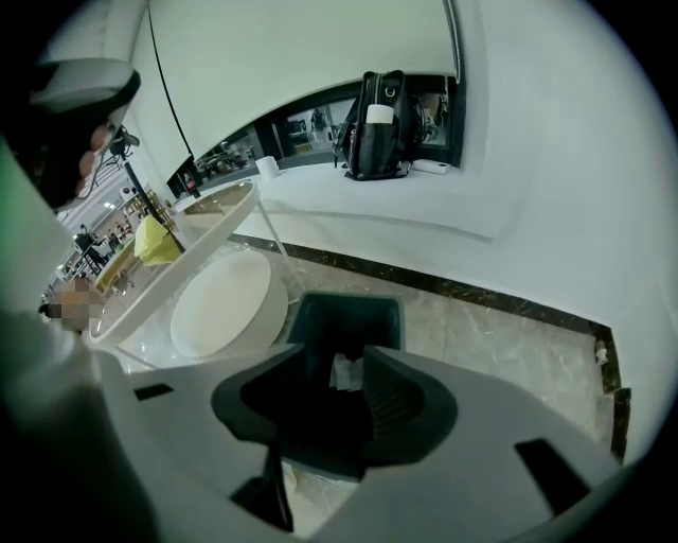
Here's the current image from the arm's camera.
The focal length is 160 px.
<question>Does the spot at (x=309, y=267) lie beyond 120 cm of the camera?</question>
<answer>nope</answer>
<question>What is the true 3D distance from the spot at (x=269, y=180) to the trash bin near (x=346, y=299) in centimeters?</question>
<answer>69.6 cm</answer>
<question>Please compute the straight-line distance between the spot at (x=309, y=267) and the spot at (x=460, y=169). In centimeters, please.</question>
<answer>73.2 cm</answer>
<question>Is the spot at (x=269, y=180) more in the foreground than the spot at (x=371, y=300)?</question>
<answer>nope</answer>
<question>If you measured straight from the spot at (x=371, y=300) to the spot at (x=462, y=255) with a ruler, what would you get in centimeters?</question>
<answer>34.9 cm</answer>
